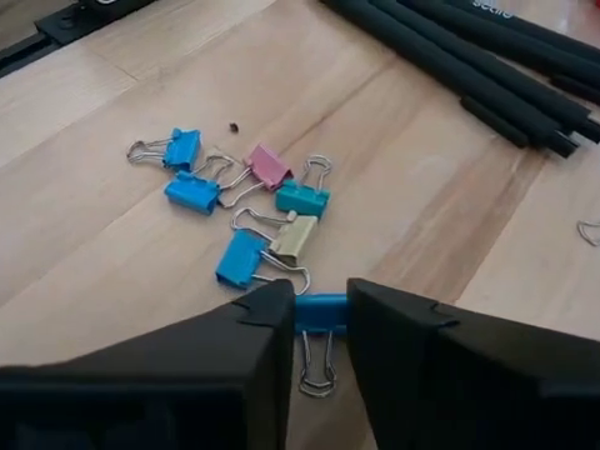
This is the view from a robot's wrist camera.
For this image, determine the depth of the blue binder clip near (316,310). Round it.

11 centimetres

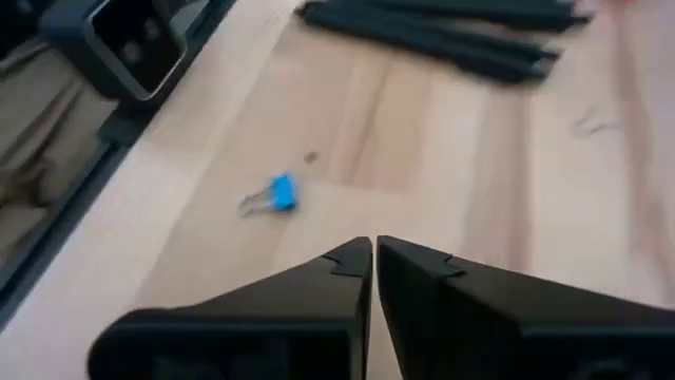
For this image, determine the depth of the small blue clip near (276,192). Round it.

15 centimetres

